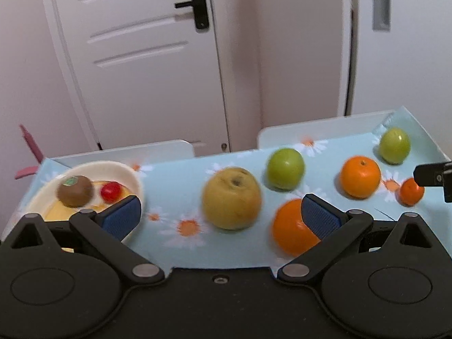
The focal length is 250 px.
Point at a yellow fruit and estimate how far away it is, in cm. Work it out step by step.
Pixel: (231, 196)
Opposite edges: (231, 167), (231, 229)
Size in pixels = 229 - 167 = 62 px
Actual size ≈ 7.0 cm
Depth = focal length · actual size / size in pixels = 250 · 7.0 / 62 = 28.2 cm
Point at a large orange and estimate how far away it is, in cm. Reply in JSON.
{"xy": [359, 174], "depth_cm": 27.9}
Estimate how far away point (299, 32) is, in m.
0.586
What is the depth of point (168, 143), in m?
0.390
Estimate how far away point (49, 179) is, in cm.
35.3
